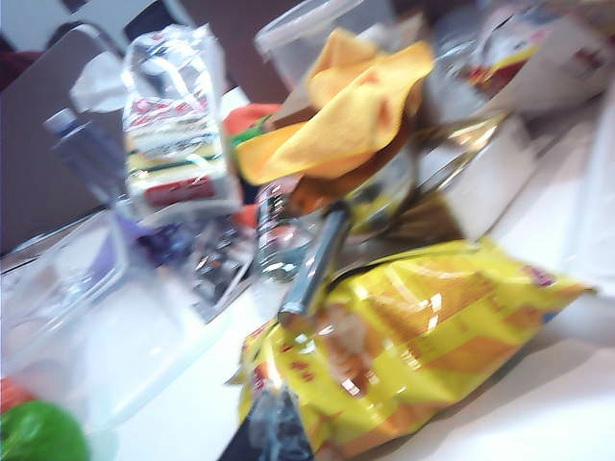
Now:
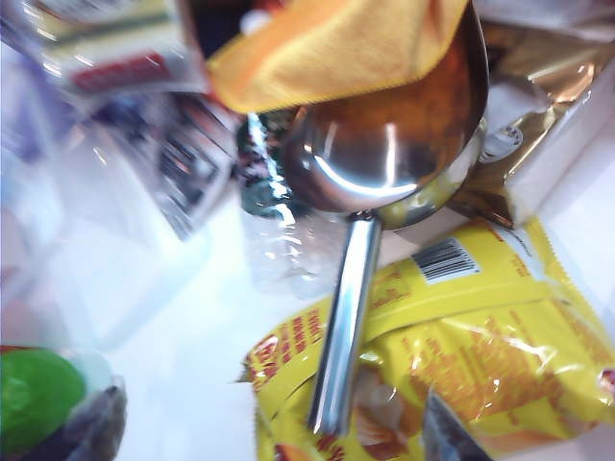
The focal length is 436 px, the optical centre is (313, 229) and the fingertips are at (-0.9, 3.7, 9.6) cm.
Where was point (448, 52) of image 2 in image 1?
[397, 136]
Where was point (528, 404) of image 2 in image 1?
[470, 306]
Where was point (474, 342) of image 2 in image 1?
[418, 271]
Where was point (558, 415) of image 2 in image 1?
[501, 315]
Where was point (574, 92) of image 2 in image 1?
[483, 137]
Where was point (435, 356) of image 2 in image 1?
[389, 286]
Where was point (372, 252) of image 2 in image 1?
[340, 229]
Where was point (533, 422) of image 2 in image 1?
[480, 325]
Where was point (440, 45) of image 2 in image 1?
[390, 131]
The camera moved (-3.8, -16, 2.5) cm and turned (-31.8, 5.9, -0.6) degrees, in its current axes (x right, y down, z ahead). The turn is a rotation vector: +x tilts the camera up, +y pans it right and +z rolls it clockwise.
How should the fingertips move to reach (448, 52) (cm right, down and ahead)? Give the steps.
Same point in image 1: (397, 136)
Lens distortion: small
Without the rotation = (397, 136) rotated by (31.8, -5.9, 0.6) degrees = (374, -183)
Shift in y = -183 - 52 = -235 px
Pixels from centre = -183 - 229 = -412 px
Depth = (focal length · move down - pixels from centre · move ahead) / shift = (436 · (-16) - (-412) · 2.5) / (-235) = (-6976 - (-1030)) / (-235) = -5946 / (-235) = 25.3 cm
Right of the camera = (x - centre x) · depth / focal length = (448 - 313) · 25.3 / 436 = 7.8 cm
Down from the camera = (y - centre y) · depth / focal length = (52 - 229) · 25.3 / 436 = -10.3 cm
From the fingertips = (right, down, depth) - fingertips = (7.8, -10.3, 25.3) - (-0.9, 3.7, 9.6) = (8.7, -14.0, 15.7) cm
Between the fingers? no
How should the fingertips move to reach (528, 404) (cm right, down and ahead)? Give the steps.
Same point in image 1: (470, 306)
Lens distortion: small
Without the rotation = (470, 306) rotated by (31.8, -5.9, 0.6) degrees = (428, 58)
Shift in y = 58 - 404 = -346 px
Pixels from centre = 58 - 229 = -171 px
Depth = (focal length · move down - pixels from centre · move ahead) / shift = (436 · (-16) - (-171) · 2.5) / (-346) = (-6976 - (-427.5)) / (-346) = -6548.5 / (-346) = 18.9 cm
Right of the camera = (x - centre x) · depth / focal length = (528 - 313) · 18.9 / 436 = 9.3 cm
Down from the camera = (y - centre y) · depth / focal length = (404 - 229) · 18.9 / 436 = 7.6 cm
From the fingertips = (right, down, depth) - fingertips = (9.3, 7.6, 18.9) - (-0.9, 3.7, 9.6) = (10.2, 3.9, 9.3) cm
Between the fingers? no
